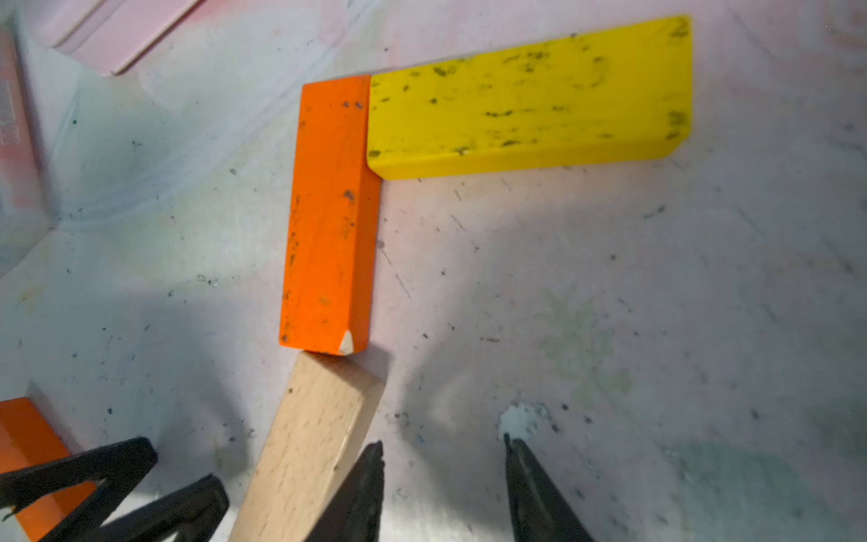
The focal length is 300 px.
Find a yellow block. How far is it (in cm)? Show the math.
Position in the image: (588, 98)
Opposite edges: (367, 139), (691, 83)
Apparent size = sqrt((691 - 367)**2 + (139 - 83)**2) = 329 px
Real size ~ 8.8 cm
Distance from the camera = focal length * real size / apparent size = 300 * 8.8 / 329 = 8.0 cm
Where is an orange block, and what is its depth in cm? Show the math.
Position in the image: (335, 185)
Opposite edges: (290, 210), (377, 217)
Apparent size = sqrt((377 - 290)**2 + (217 - 210)**2) = 87 px
Real size ~ 3.1 cm
Distance from the camera = focal length * real size / apparent size = 300 * 3.1 / 87 = 10.7 cm
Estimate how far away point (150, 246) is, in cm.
15.5
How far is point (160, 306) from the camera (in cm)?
15.0
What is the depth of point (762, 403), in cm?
7.8
